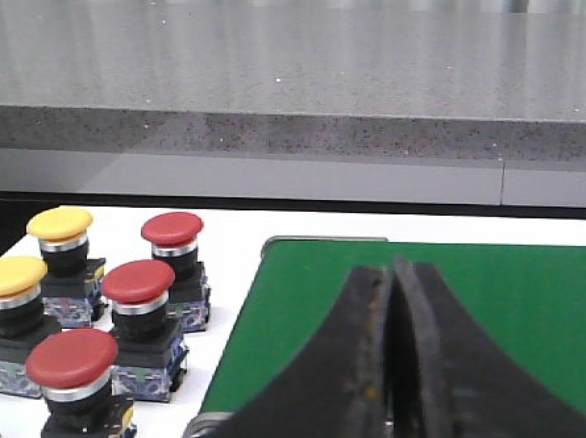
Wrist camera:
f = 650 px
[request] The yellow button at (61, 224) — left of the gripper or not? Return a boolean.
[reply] True
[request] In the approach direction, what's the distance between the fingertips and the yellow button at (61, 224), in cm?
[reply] ~28.2 cm.
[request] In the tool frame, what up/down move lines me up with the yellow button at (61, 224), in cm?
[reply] Down by 11.2 cm.
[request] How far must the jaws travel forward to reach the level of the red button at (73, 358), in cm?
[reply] ~15.0 cm.
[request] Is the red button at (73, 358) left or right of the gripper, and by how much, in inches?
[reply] Left by 5.5 in.
